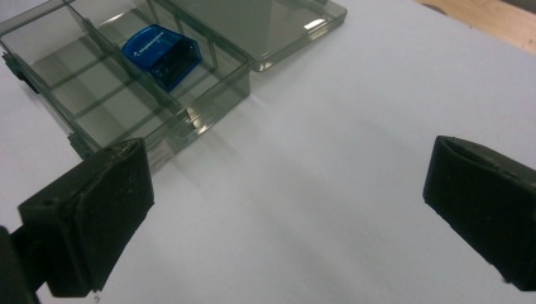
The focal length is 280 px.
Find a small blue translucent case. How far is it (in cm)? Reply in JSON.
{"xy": [164, 53], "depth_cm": 24.4}
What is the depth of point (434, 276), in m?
0.17
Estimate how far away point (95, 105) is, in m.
0.25
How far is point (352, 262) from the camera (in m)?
0.18
